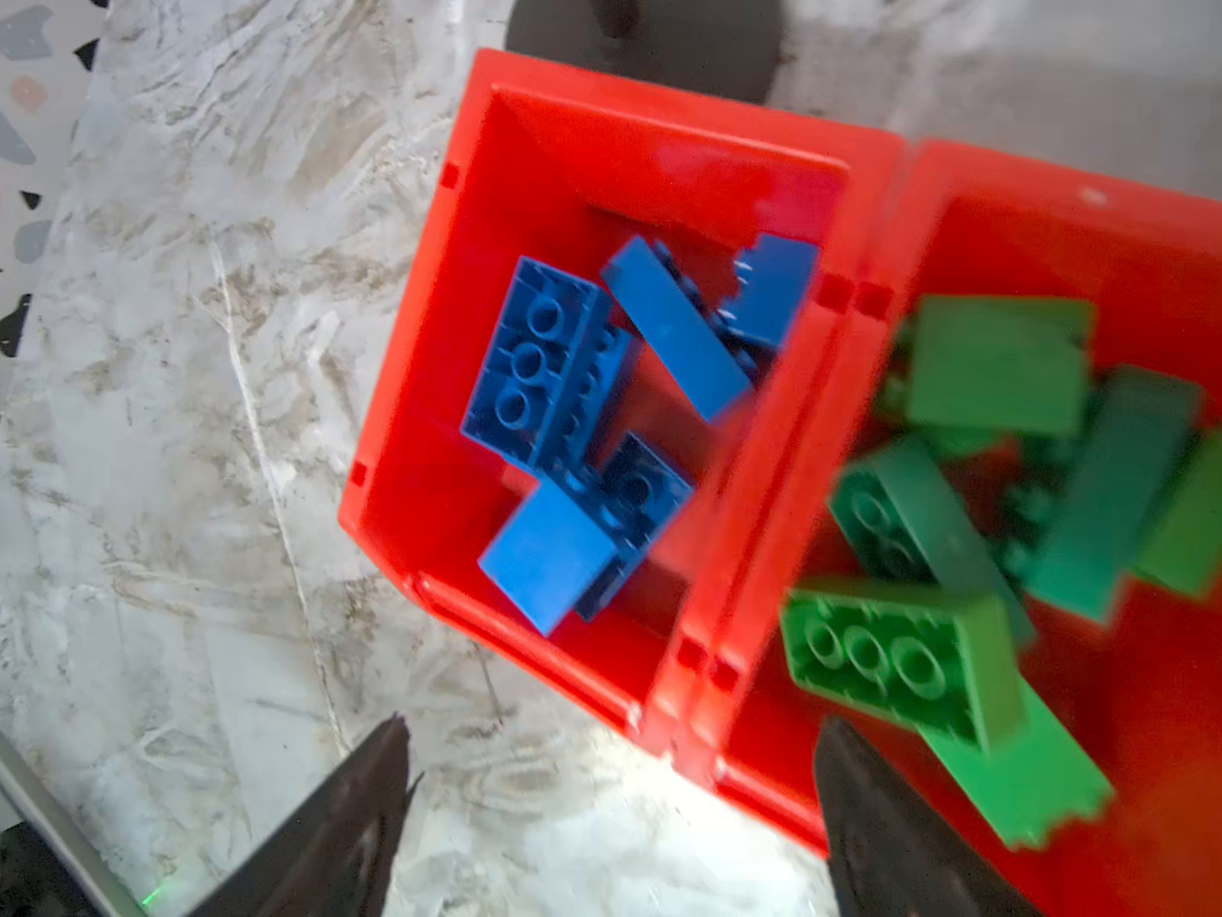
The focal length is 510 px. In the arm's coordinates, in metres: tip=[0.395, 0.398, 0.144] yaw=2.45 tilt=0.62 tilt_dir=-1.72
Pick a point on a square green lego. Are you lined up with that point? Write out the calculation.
Square green lego: at (900, 651)
Where the gripper would land if it went straight down: (660, 674)
Offset right in the picture ≈ 0.059 m
Offset up in the picture ≈ 0.004 m
Picture right, in the arm's axes = (cos(yaw), sin(yaw)) = (cos(2.45), sin(2.45)) = (-0.770, 0.638)
Picture up, in the arm's axes = (-sin(yaw), cos(yaw)) = (-0.638, -0.770)
Move = offset right · picture right + offset up · picture up = 0.059 · (-0.770, 0.638) + 0.004 · (-0.638, -0.770) = (-0.048, 0.035) m
New position = tip + move = (0.395, 0.398) + (-0.048, 0.035) = (0.347, 0.433) m
Length of the move = √((-0.048)² + 0.035²) = 0.059 m
Lined up (within 0.02 m)? 0.059 ≥ 0.02, so no
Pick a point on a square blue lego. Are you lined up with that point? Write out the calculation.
Square blue lego: at (661, 303)
Where the gripper would land if it went straight down: (660, 674)
Offset right in the picture ≈ -0.009 m
Offset up in the picture ≈ 0.103 m
Picture right, in the arm's axes = (cos(yaw), sin(yaw)) = (cos(2.45), sin(2.45)) = (-0.770, 0.638)
Picture up, in the arm's axes = (-sin(yaw), cos(yaw)) = (-0.638, -0.770)
Move = offset right · picture right + offset up · picture up = -0.009 · (-0.770, 0.638) + 0.103 · (-0.638, -0.770) = (-0.059, -0.085) m
New position = tip + move = (0.395, 0.398) + (-0.059, -0.085) = (0.336, 0.313) m
Length of the move = √((-0.059)² + (-0.085)²) = 0.103 m
Lined up (within 0.02 m)? 0.103 ≥ 0.02, so no
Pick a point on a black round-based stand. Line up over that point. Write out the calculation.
Black round-based stand: at (707, 46)
Where the gripper would land if it went straight down: (660, 674)
Offset right in the picture ≈ 0.006 m
Offset up in the picture ≈ 0.196 m
Picture right, in the arm's axes = (cos(yaw), sin(yaw)) = (cos(2.45), sin(2.45)) = (-0.770, 0.638)
Picture up, in the arm's axes = (-sin(yaw), cos(yaw)) = (-0.638, -0.770)
Move = offset right · picture right + offset up · picture up = 0.006 · (-0.770, 0.638) + 0.196 · (-0.638, -0.770) = (-0.130, -0.147) m
New position = tip + move = (0.395, 0.398) + (-0.130, -0.147) = (0.265, 0.251) m
Length of the move = √((-0.130)² + (-0.147)²) = 0.196 m
Lined up before the move (within 0.02 m)? 0.196 ≥ 0.02, so no
